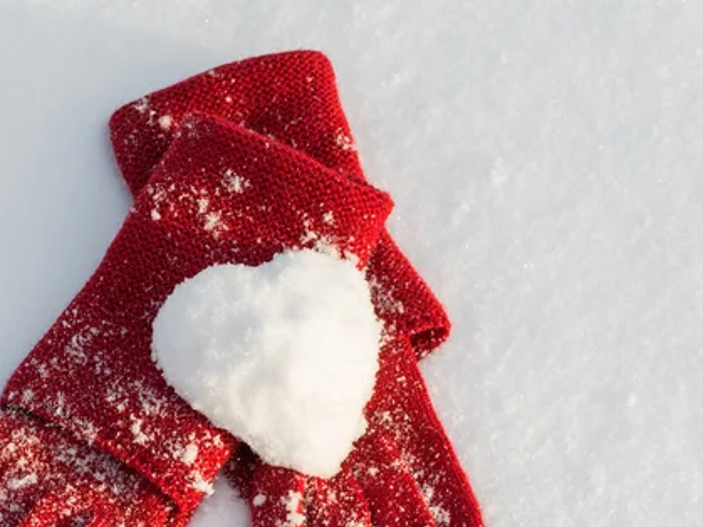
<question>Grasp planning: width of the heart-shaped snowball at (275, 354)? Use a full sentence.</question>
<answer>The heart-shaped snowball at (275, 354) has a width of 0.091 metres.</answer>
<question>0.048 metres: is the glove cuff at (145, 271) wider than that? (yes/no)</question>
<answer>yes</answer>
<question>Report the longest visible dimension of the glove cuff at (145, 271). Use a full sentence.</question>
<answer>The true length of the glove cuff at (145, 271), not its pixel size, is 0.145 metres.</answer>
